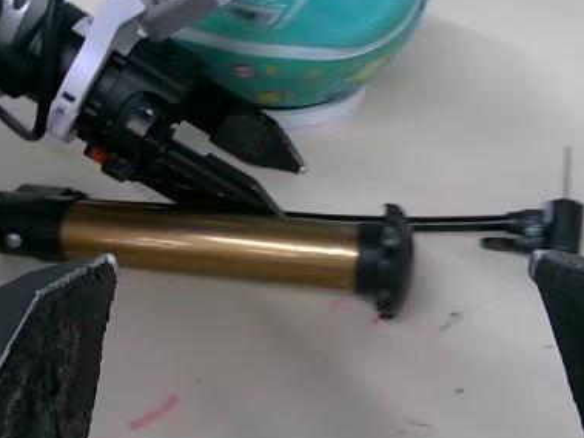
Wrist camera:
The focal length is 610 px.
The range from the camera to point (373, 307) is 254 mm.
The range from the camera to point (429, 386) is 227 mm.
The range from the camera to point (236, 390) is 228 mm.
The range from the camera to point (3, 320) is 68 mm.
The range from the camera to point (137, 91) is 250 mm.
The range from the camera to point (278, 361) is 237 mm.
